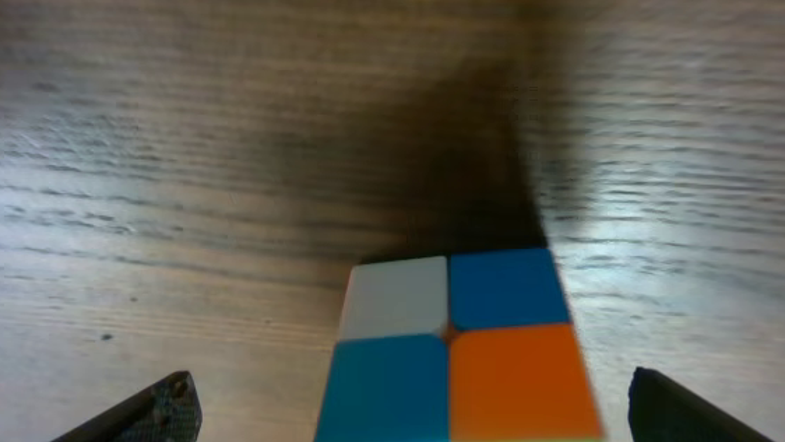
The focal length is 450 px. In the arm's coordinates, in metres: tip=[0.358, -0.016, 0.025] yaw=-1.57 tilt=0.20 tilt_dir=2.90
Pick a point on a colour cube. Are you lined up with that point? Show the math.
Colour cube: pixel (460, 406)
Where the gripper would land: (408, 288)
Error right in the image ~ 0.011 m
Error up in the image ~ 0.011 m (measured in the arm's xy plane; from this camera angle, the point appears below the landing spot)
Image right, in the arm's axes = (cos(yaw), sin(yaw)) = (cos(-1.57), sin(-1.57)) = (0.001, -1.000)
Image up, in the arm's axes = (-sin(yaw), cos(yaw)) = (1.000, 0.001)
Move = error right * image right + error up * image up = 0.011 * (0.001, -1.000) + 0.011 * (1.000, 0.001) = (0.011, -0.011) m
Target = tip + move = (0.358, -0.016) + (0.011, -0.011) = (0.369, -0.027) m
Length of the move = sqrt(0.011**2 + (-0.011)**2) = 0.016 m
Lined up (within 0.02 m)? 0.016 < 0.02, so yes
